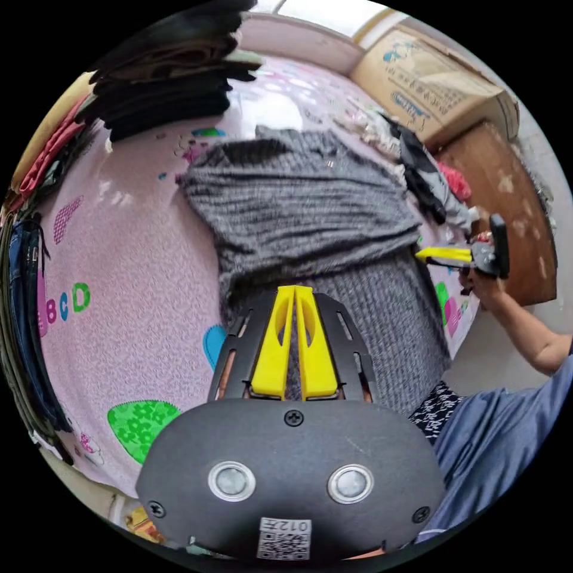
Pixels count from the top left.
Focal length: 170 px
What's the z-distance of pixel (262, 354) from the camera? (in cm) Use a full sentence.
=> Pixel (262, 354) is at a depth of 7.5 centimetres.
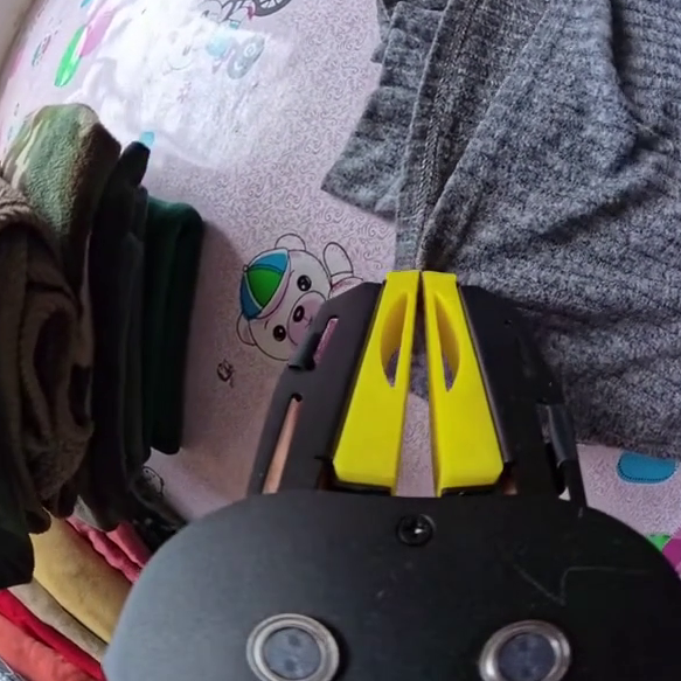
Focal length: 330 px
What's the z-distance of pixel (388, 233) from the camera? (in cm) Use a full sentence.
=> Pixel (388, 233) is at a depth of 23.9 centimetres.
